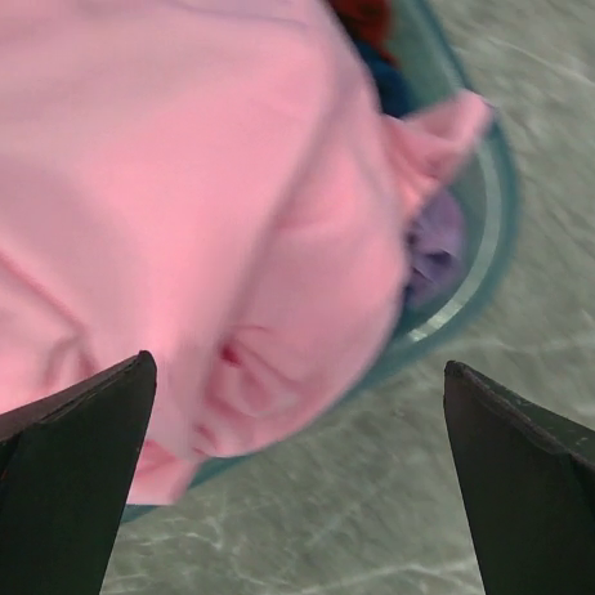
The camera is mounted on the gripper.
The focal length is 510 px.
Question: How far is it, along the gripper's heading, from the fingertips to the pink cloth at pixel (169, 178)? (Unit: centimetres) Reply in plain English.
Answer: Estimated 6.1 cm.

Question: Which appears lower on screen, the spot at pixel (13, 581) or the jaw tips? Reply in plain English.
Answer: In the image, the spot at pixel (13, 581) appears lower than the jaw tips.

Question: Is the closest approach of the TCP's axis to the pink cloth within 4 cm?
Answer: No.

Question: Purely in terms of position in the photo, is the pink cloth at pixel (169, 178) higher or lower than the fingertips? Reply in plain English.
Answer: In the photo, the pink cloth at pixel (169, 178) appears higher than the fingertips.

